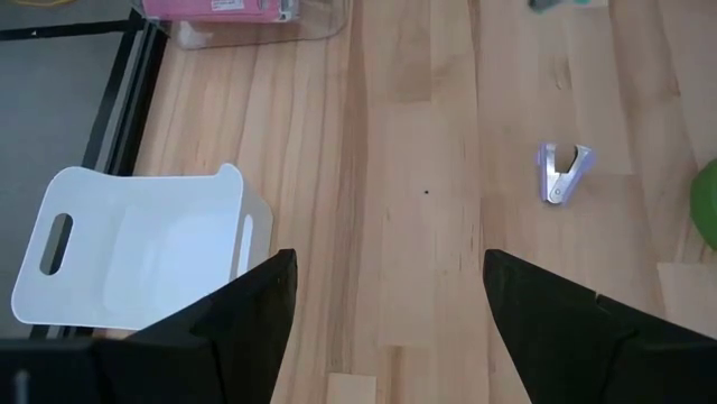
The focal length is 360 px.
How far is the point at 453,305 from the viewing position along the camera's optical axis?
317 millimetres

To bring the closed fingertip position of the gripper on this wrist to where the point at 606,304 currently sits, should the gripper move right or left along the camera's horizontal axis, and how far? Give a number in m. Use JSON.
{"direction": "right", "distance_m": 0.038}

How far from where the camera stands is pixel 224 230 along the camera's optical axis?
1.217 ft

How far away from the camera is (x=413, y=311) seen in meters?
0.321

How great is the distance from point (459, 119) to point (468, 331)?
0.204m

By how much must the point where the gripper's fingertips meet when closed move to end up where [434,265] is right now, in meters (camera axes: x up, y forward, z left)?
(-0.035, 0.221, -0.056)

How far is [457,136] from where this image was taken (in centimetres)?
36.3

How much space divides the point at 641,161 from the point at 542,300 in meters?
0.334

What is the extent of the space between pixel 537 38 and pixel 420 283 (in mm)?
285

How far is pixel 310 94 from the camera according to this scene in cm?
40.9

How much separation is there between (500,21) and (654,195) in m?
0.234

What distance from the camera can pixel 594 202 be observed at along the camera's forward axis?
1.057 ft

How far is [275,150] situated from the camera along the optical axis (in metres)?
0.395

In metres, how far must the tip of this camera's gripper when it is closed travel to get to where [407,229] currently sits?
0.237

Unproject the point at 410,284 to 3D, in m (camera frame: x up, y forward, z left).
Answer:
(-0.071, 0.329, -0.044)

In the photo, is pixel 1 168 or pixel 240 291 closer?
pixel 240 291

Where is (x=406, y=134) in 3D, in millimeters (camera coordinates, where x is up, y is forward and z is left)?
(73, 374, -46)

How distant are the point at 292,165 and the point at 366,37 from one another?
0.175 meters

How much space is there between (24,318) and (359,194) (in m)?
0.301

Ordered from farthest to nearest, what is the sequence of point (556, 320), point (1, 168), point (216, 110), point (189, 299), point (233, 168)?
1. point (1, 168)
2. point (216, 110)
3. point (189, 299)
4. point (233, 168)
5. point (556, 320)

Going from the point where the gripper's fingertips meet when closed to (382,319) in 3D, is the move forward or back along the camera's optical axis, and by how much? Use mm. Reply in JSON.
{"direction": "forward", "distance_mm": 214}

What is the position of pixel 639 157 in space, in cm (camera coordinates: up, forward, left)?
(4.4, 32.7, -25.3)

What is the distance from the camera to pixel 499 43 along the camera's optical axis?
0.387 metres

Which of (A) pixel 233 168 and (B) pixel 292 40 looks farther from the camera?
(B) pixel 292 40

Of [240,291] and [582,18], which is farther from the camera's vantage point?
[582,18]

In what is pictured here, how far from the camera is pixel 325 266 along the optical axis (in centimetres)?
34.7

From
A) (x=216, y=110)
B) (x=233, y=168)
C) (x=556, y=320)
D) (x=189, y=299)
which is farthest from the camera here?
(x=216, y=110)
